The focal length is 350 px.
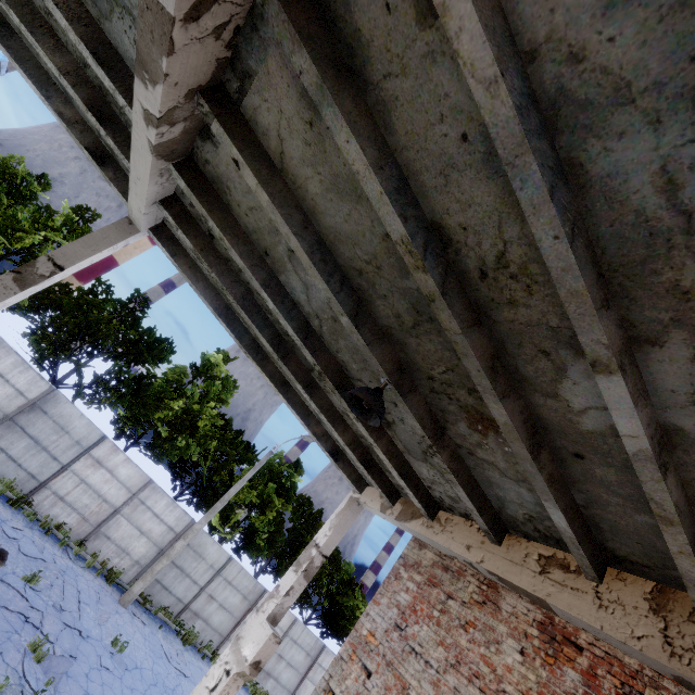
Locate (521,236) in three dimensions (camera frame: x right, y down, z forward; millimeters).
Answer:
(1251, -799, 2494)

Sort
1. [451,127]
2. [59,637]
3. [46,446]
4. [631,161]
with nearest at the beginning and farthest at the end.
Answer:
[631,161] → [451,127] → [59,637] → [46,446]

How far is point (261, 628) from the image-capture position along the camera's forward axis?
6348 millimetres

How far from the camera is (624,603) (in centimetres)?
388

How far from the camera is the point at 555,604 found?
4219 millimetres

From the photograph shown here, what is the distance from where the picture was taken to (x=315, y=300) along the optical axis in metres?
4.61

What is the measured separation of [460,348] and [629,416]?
1.29 metres

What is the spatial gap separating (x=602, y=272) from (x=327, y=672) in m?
7.19

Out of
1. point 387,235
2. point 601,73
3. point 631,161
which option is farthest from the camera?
point 387,235

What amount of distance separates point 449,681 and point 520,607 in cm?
142

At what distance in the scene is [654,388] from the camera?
2592mm

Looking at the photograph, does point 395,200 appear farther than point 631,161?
Yes

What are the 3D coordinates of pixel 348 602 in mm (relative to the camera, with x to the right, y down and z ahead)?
(41, 19179, 26172)

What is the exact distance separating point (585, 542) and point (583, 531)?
14 cm

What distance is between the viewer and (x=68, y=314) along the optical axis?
17453 millimetres

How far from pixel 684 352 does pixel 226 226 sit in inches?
183

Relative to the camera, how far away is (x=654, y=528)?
346 cm

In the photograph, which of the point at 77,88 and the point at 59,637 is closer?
the point at 77,88

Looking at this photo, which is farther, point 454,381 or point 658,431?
point 454,381

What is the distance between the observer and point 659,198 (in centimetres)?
192

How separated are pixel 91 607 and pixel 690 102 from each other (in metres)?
18.9

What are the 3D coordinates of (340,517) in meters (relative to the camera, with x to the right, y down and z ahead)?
(-0.15, 3.69, 7.55)

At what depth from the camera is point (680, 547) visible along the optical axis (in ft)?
9.92
